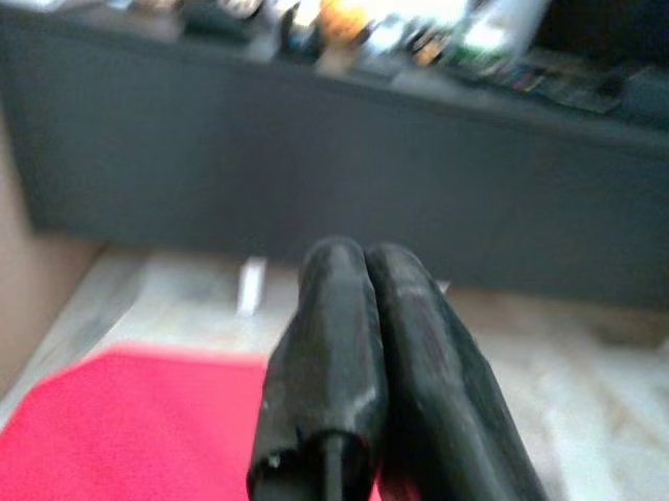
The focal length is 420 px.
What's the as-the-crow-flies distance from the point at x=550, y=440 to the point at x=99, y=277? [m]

0.996 meters

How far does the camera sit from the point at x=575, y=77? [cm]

85.2 centimeters

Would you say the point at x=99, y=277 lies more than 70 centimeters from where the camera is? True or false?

true

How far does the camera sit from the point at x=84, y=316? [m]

0.816 meters

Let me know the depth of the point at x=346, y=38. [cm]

80.0 centimeters

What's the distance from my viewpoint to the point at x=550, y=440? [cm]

83.0 centimeters

